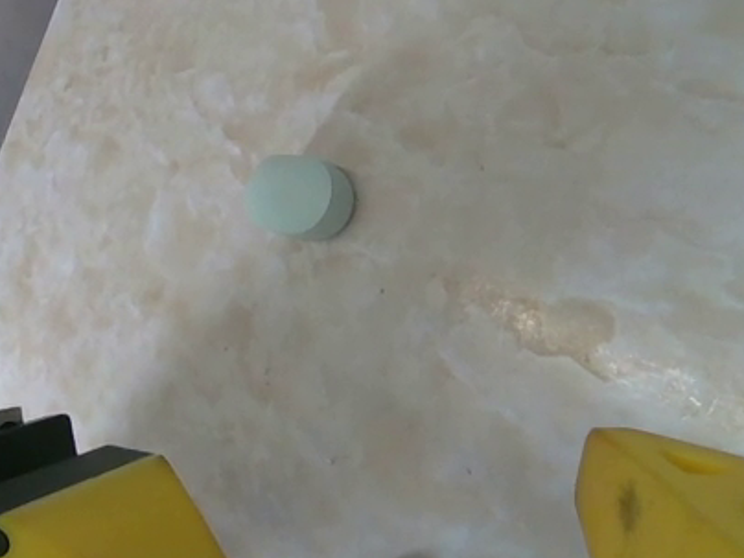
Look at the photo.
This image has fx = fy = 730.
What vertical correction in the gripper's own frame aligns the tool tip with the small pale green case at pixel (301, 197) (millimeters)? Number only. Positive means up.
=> -87
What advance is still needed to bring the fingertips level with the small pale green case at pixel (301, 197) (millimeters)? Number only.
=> 255
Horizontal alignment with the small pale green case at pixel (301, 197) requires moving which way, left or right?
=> right
